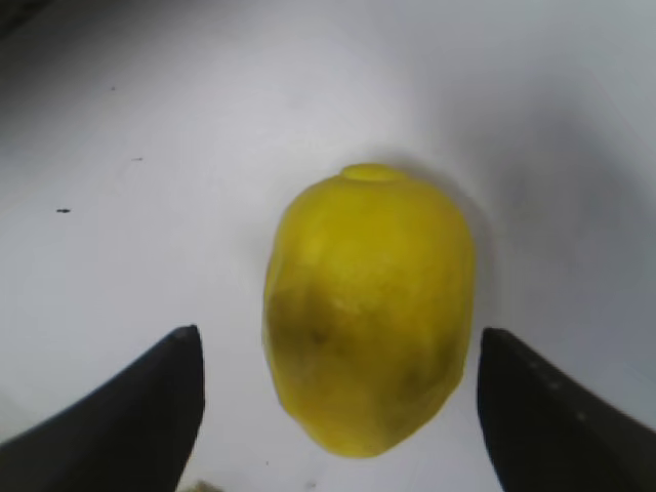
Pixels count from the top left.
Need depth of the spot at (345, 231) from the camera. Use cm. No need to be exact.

12 centimetres.

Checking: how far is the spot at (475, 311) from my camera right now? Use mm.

175 millimetres.

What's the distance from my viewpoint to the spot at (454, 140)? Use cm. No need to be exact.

16 centimetres.

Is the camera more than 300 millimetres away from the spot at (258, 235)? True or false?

False.

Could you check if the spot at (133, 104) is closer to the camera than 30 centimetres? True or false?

True.

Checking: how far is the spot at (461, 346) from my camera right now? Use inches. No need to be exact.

5 inches.

